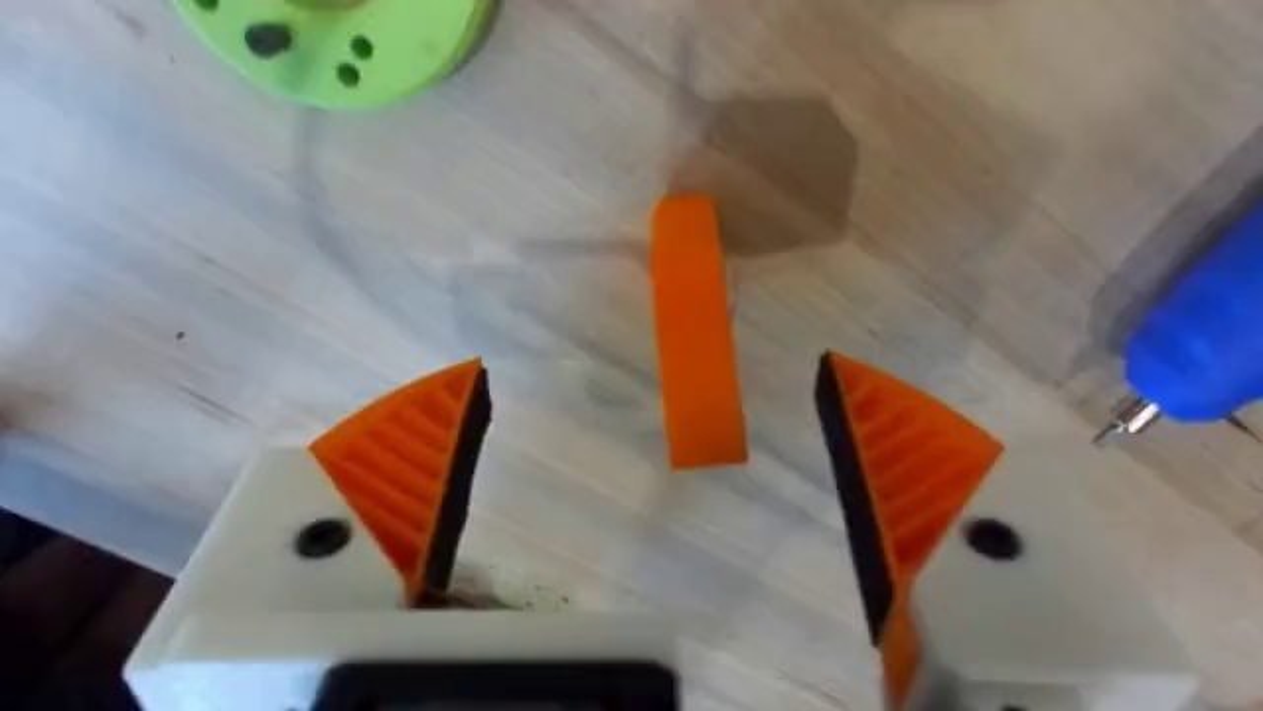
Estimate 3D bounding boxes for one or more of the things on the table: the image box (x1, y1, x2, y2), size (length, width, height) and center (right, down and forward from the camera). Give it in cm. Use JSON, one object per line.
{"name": "orange rectangular block", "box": [649, 196, 748, 468], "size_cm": [3.9, 1.9, 8.8], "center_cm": [1.7, -1.4, 20.5]}

